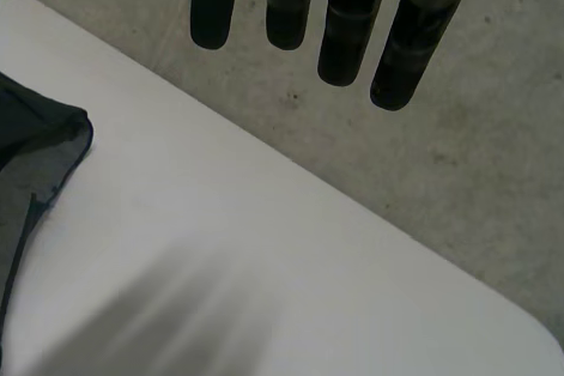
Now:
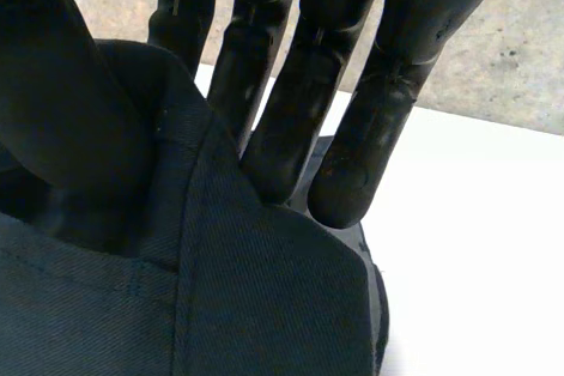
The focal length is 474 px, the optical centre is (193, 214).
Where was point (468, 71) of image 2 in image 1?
[263, 99]
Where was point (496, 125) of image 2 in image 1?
[270, 149]
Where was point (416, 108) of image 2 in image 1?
[218, 116]
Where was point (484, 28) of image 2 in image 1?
[281, 69]
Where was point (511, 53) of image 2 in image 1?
[294, 96]
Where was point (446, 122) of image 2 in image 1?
[232, 134]
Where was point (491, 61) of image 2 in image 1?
[280, 97]
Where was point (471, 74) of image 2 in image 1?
[264, 103]
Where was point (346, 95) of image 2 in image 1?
[171, 86]
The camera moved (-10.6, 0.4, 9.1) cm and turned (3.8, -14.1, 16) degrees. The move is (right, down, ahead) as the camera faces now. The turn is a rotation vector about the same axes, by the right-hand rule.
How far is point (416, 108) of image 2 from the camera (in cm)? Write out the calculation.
Match in image 1: (218, 116)
Lens distortion: small
Corrected for the turn = (218, 116) rotated by (-3.8, 14.1, -16) degrees = (311, 125)
Disparity in x = 311 - 416 = -105 px
Pixels from centre = 311 - 193 = 118 px
Depth = (focal length × move right - pixels from centre × move ahead) / disparity = (474 × (-10.6) - 118 × 9.1) / (-105) = (-5024.4 - 1073.8) / (-105) = -6098.2 / (-105) = 58.1 cm
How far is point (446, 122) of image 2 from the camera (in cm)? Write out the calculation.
Match in image 1: (232, 134)
Lens distortion: small
Corrected for the turn = (232, 134) rotated by (-3.8, 14.1, -16) degrees = (331, 138)
Disparity in x = 331 - 446 = -115 px
Pixels from centre = 331 - 193 = 138 px
Depth = (focal length × move right - pixels from centre × move ahead) / disparity = (474 × (-10.6) - 138 × 9.1) / (-115) = (-5024.4 - 1255.8) / (-115) = -6280.2 / (-115) = 54.6 cm
